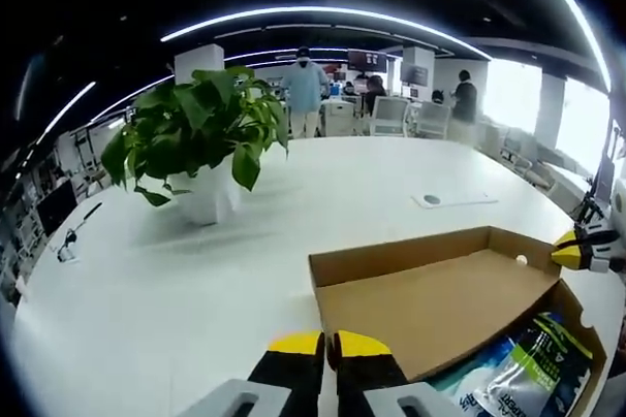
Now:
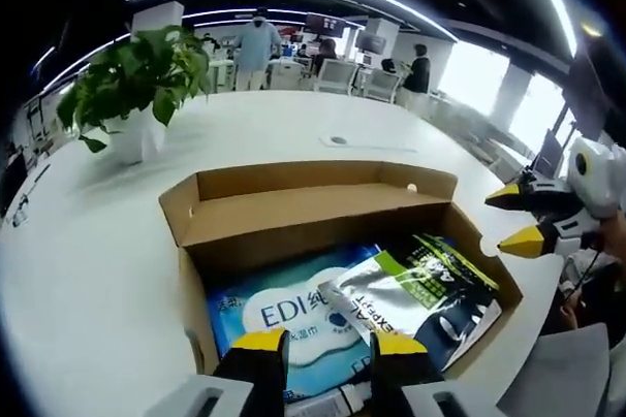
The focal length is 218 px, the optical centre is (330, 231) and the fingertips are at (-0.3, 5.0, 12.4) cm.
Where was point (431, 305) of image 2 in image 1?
[550, 388]
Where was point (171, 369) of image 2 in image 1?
out of view
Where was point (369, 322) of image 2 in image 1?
[510, 415]
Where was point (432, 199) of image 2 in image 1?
[547, 279]
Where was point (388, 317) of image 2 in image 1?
[523, 407]
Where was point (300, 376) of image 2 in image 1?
out of view
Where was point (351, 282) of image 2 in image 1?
[497, 382]
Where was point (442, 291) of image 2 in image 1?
[557, 372]
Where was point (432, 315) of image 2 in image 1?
[550, 397]
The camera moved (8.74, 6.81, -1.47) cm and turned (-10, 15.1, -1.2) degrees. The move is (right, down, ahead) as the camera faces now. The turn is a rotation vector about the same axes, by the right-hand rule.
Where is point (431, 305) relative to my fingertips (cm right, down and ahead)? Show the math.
Same point in image 1: (550, 388)
Lens distortion: too large to triangulate
Depth by eye ≈ 16.5 cm
Right of the camera ≈ 8.6 cm
Down from the camera ≈ 6.3 cm
From the fingertips = (right, down, depth) − fingertips = (8.6, 6.3, 16.5) − (-0.3, 5.0, 12.4) = (8.9, 1.3, 4.1) cm
If I closed now, would that point be between the fingertips? no
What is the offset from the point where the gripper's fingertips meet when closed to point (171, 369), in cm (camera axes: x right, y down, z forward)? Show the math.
Same point in image 1: out of view, so can't triangulate
Depth by eye ≈ 13.1 cm
Right of the camera ≈ -14.8 cm
Down from the camera ≈ 12.8 cm
From the fingertips = (right, down, depth) − fingertips = (-14.8, 12.8, 13.1) − (-0.3, 5.0, 12.4) = (-14.5, 7.8, 0.7) cm
If I closed now, would that point be between the fingertips? no
